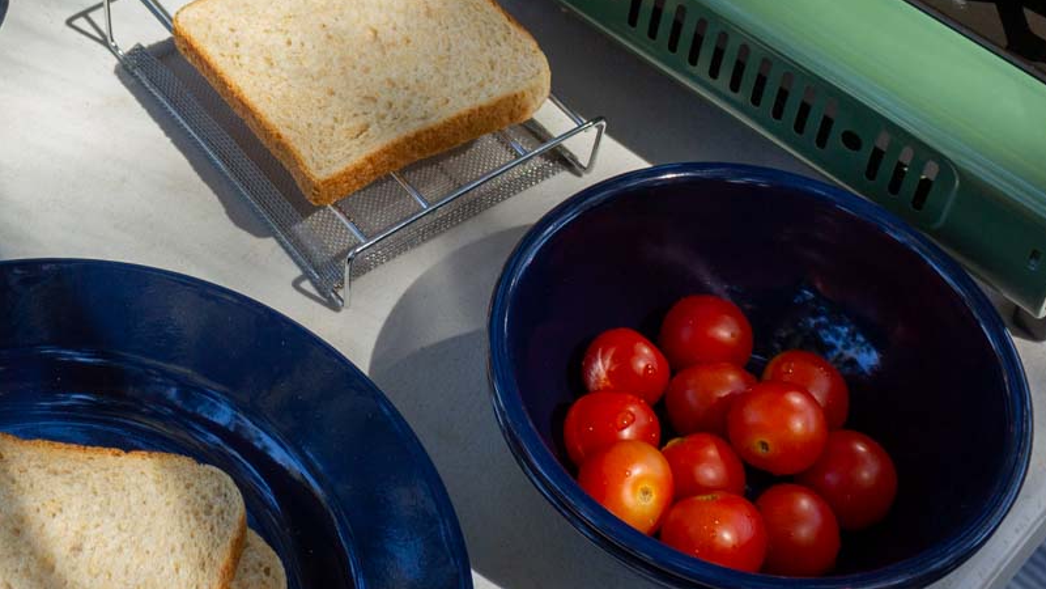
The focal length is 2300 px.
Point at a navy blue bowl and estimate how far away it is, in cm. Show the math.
Position in the image: (789, 300)
Edge pixels: (518, 250), (1024, 461)
Size in the image = √((1024 − 518)² + (461 − 250)²) = 548 px
Actual size ≈ 15.9 cm
Depth = focal length × actual size / size in the image = 2300 × 15.9 / 548 = 66.7 cm
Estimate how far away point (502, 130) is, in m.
0.75
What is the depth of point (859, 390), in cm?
67.8
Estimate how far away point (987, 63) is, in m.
0.66
